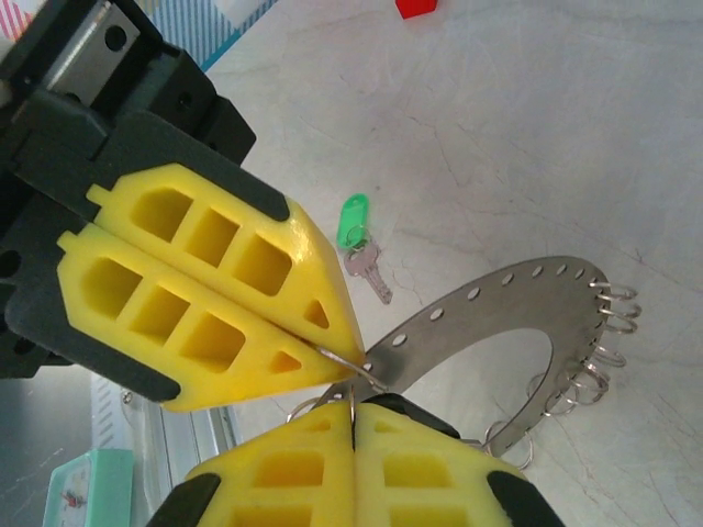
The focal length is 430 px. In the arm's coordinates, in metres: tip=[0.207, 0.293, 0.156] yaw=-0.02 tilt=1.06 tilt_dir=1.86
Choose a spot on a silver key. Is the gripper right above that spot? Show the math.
Silver key: at (359, 260)
Going straight down, the gripper lands at: (500, 473)
Offset right in the picture ≈ -0.072 m
Offset up in the picture ≈ 0.138 m
Picture right, in the arm's axes = (cos(yaw), sin(yaw)) = (cos(-0.02), sin(-0.02)) = (1.000, -0.020)
Picture up, in the arm's axes = (-sin(yaw), cos(yaw)) = (0.020, 1.000)
Move = offset right × picture right + offset up × picture up = -0.072 × (1.000, -0.020) + 0.138 × (0.020, 1.000) = (-0.069, 0.139) m
New position = tip + move = (0.207, 0.293) + (-0.069, 0.139) = (0.138, 0.432) m
Length of the move = √((-0.069)² + 0.139²) = 0.155 m
Lined up (within 0.02 m)? 0.155 ≥ 0.02, so no
